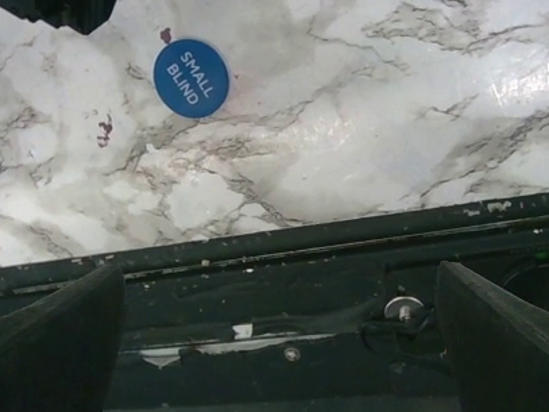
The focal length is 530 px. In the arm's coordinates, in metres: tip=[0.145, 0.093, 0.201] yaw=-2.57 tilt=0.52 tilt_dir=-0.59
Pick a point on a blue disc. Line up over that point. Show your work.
Blue disc: pixel (190, 72)
Going straight down, the gripper lands at: (361, 118)
Error right in the image ≈ -0.106 m
Error up in the image ≈ 0.027 m
Image right, in the arm's axes = (cos(yaw), sin(yaw)) = (cos(-2.57), sin(-2.57)) = (-0.841, -0.541)
Image up, in the arm's axes = (-sin(yaw), cos(yaw)) = (0.541, -0.841)
Move = error right × image right + error up × image up = -0.106 × (-0.841, -0.541) + 0.027 × (0.541, -0.841) = (0.104, 0.035) m
New position = tip + move = (0.145, 0.093) + (0.104, 0.035) = (0.249, 0.128) m
Length of the move = √(0.104² + 0.035²) = 0.110 m
Already lined up (within 0.02 m)? 0.110 ≥ 0.02, so no
